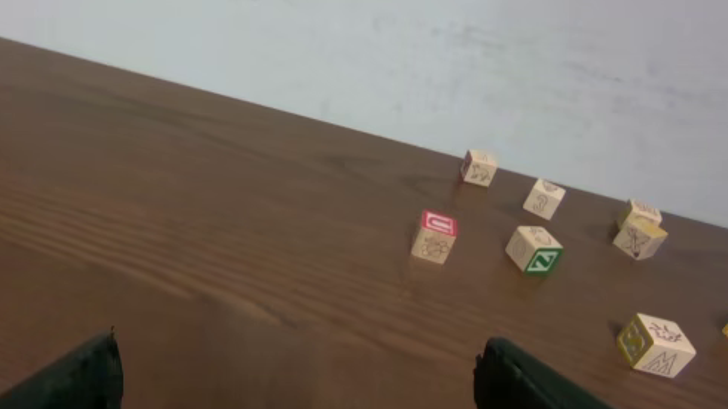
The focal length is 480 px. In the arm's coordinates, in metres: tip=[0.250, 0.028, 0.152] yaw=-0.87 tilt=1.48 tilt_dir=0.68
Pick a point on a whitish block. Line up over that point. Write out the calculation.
Whitish block: at (437, 234)
Going straight down, the gripper lands: below the image
Error right in the image ≈ 0.147 m
Error up in the image ≈ 0.263 m
Image right, in the arm's axes = (cos(yaw), sin(yaw)) = (cos(-0.87), sin(-0.87)) = (0.645, -0.764)
Image up, in the arm's axes = (-sin(yaw), cos(yaw)) = (0.764, 0.645)
Move = error right × image right + error up × image up = 0.147 × (0.645, -0.764) + 0.263 × (0.764, 0.645) = (0.296, 0.057) m
New position = tip + move = (0.250, 0.028) + (0.296, 0.057) = (0.546, 0.085) m
Distance to move = √(0.296² + 0.057²) = 0.301 m
Lined up before moving (within 0.02 m)? 0.301 ≥ 0.02, so no
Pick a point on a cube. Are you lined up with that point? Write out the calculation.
Cube: at (658, 351)
Going straight down, the gripper lands: below the image
Error right in the image ≈ 0.292 m
Error up in the image ≈ 0.167 m
Image right, in the arm's axes = (cos(yaw), sin(yaw)) = (cos(-0.87), sin(-0.87)) = (0.645, -0.764)
Image up, in the arm's axes = (-sin(yaw), cos(yaw)) = (0.764, 0.645)
Move = error right × image right + error up × image up = 0.292 × (0.645, -0.764) + 0.167 × (0.764, 0.645) = (0.316, -0.115) m
New position = tip + move = (0.250, 0.028) + (0.316, -0.115) = (0.566, -0.087) m
Distance to move = √(0.316² + (-0.115)²) = 0.336 m
Lined up (within 0.02 m)? 0.336 ≥ 0.02, so no
